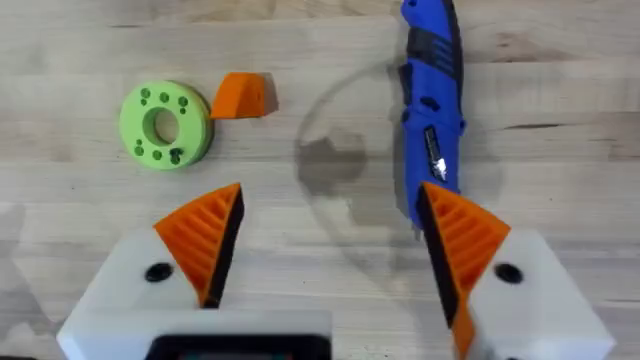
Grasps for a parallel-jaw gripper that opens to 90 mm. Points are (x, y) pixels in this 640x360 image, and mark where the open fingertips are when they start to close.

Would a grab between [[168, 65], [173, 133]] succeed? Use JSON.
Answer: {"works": true}

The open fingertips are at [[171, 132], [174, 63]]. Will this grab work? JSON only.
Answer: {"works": true}

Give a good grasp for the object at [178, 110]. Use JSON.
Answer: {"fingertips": [[161, 72], [169, 122]]}

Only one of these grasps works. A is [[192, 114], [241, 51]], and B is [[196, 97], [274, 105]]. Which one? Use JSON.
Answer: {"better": "B", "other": "slips"}

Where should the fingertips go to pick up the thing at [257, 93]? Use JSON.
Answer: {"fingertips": [[234, 67], [239, 131]]}

